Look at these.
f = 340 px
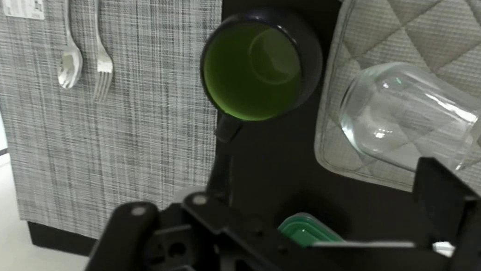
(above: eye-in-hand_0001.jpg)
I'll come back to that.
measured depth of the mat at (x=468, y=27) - 11.8 inches
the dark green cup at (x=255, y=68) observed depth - 13.3 inches
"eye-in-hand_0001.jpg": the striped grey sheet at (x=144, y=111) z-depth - 17.5 inches
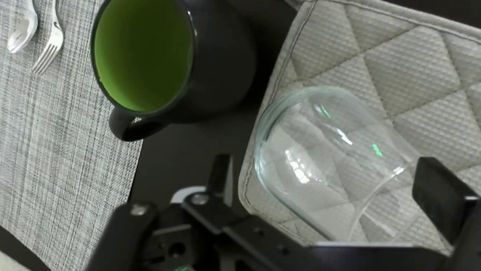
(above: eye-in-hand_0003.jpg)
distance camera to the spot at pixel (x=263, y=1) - 11.5 inches
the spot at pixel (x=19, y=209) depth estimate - 18.9 inches
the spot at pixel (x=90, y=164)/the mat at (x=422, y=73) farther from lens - the spot at pixel (x=90, y=164)
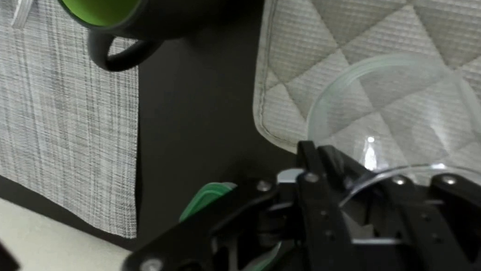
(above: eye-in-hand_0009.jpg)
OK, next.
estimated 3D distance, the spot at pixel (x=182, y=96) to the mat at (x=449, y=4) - 9.1 inches
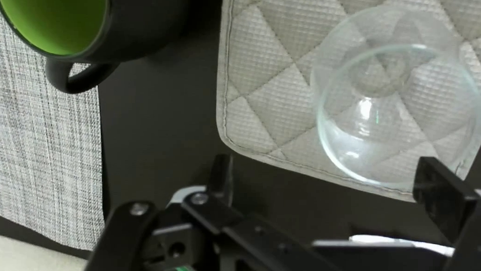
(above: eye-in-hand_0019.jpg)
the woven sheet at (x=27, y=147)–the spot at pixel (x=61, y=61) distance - 10.2 inches
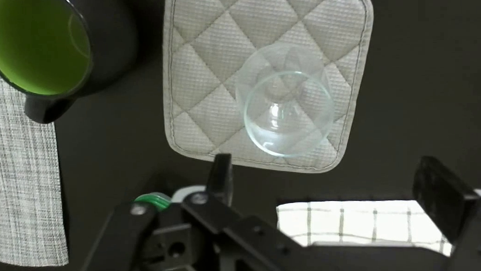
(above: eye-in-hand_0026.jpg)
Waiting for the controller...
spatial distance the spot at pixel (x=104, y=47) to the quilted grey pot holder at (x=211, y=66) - 4.6 inches
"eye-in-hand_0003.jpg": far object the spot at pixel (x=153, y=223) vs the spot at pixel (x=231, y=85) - the spot at pixel (x=231, y=85)
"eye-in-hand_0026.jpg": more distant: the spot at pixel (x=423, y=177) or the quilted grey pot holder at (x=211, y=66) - the quilted grey pot holder at (x=211, y=66)
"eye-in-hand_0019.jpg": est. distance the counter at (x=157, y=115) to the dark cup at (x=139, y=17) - 5.6 inches
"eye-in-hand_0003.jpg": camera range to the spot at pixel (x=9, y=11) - 17.3 inches
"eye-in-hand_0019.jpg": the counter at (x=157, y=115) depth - 13.4 inches
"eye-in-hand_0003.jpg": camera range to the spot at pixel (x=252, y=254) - 3.3 inches
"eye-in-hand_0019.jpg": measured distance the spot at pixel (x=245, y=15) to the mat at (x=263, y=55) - 1.4 inches
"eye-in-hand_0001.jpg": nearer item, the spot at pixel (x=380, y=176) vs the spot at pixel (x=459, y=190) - the spot at pixel (x=459, y=190)
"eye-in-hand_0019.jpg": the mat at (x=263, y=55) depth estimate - 10.9 inches
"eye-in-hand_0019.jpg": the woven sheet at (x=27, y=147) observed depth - 16.6 inches
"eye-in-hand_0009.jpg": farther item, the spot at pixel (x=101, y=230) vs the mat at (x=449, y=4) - the spot at pixel (x=101, y=230)
